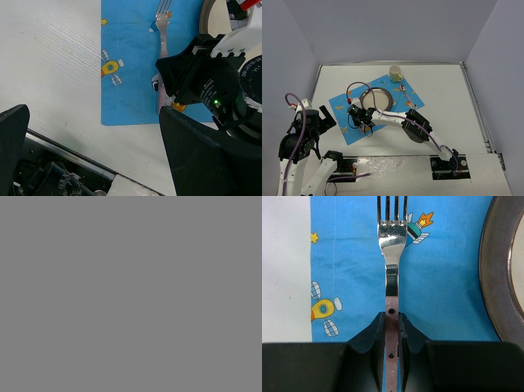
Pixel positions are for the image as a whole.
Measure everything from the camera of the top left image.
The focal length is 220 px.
What forward advance puts the fingertips level with the fork at 164,18, in mm? Reply in plain English. Answer: Something like 263 mm.
Is the fork at 164,18 sitting left or right of the fingertips? Reply in plain English. Answer: I'd say right.
